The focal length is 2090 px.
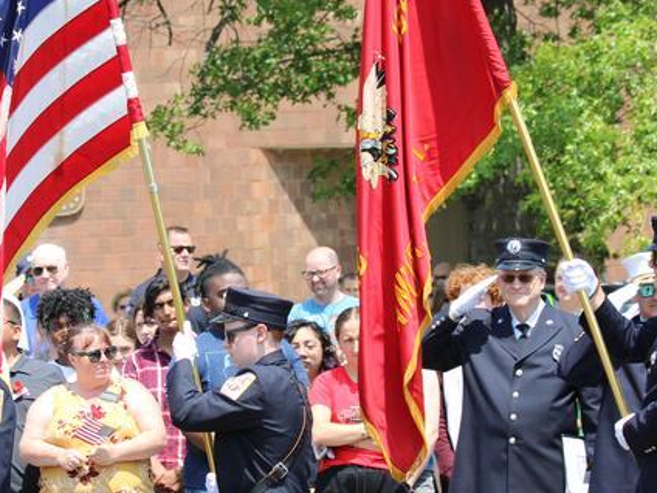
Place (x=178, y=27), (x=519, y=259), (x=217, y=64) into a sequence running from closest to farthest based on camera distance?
(x=519, y=259) → (x=217, y=64) → (x=178, y=27)

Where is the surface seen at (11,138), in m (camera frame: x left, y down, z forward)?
(1.26, -0.43, 8.24)

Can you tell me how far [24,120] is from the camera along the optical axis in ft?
27.1

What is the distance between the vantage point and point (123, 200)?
30781mm

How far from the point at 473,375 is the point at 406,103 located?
1.71m

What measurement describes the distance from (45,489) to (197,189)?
20.8 meters

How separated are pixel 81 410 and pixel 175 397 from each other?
219cm

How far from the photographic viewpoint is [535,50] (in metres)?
19.6

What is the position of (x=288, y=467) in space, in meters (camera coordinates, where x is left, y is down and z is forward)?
(0.15, 0.86, 8.20)

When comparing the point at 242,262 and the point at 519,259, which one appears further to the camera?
the point at 242,262

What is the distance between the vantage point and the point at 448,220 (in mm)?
32663

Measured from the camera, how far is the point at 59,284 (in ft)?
42.2

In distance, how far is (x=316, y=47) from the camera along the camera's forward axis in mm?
20690

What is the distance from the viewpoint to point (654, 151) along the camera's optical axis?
17.7 m

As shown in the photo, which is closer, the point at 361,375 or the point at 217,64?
the point at 361,375

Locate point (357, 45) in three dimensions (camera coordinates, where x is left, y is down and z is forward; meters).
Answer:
(-0.28, -1.99, 20.79)

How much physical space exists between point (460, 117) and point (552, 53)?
9.43 meters

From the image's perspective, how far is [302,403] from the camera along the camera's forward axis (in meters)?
8.24

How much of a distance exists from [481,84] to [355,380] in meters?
2.10

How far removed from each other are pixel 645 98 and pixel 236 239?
14.0 metres

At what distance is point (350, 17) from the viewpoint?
66.5ft

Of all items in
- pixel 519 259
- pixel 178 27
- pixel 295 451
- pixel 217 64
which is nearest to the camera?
pixel 295 451

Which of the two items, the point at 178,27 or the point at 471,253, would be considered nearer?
the point at 471,253
